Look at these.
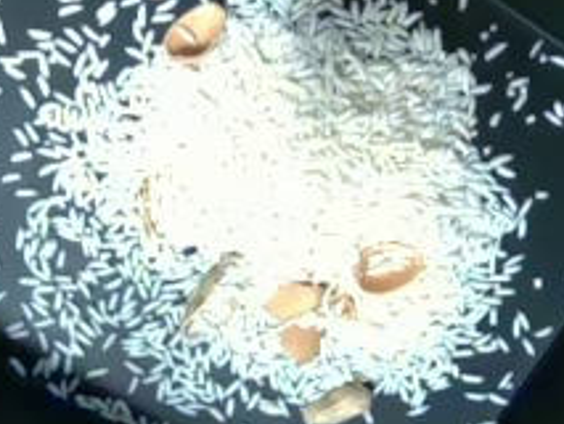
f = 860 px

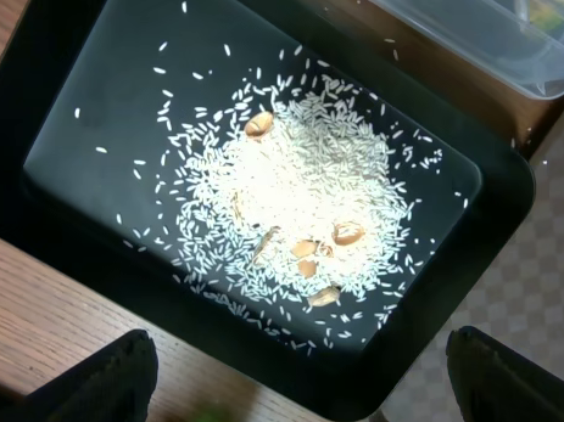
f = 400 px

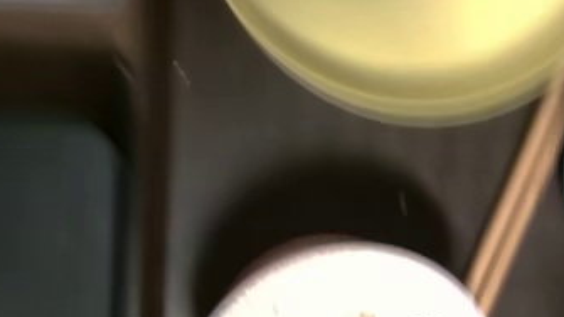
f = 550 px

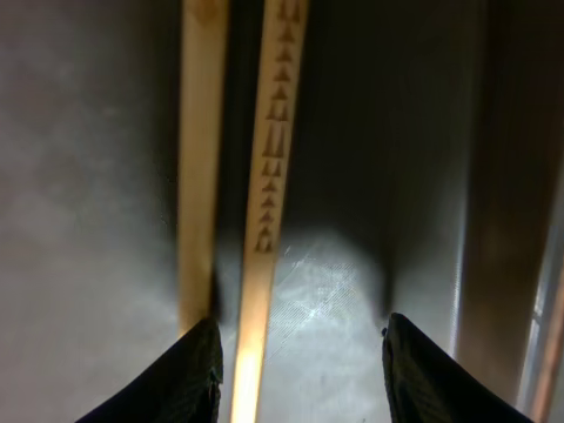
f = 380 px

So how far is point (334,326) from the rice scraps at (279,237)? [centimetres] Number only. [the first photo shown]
3.2
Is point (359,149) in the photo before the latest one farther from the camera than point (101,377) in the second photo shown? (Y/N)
Y
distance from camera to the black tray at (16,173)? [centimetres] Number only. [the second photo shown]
24.5
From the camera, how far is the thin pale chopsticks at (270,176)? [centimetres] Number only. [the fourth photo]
8.4
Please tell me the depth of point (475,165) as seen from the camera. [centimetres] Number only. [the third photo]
24.2
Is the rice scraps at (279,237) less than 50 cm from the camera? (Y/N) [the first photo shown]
Y
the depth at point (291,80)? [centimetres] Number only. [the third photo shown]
22.4
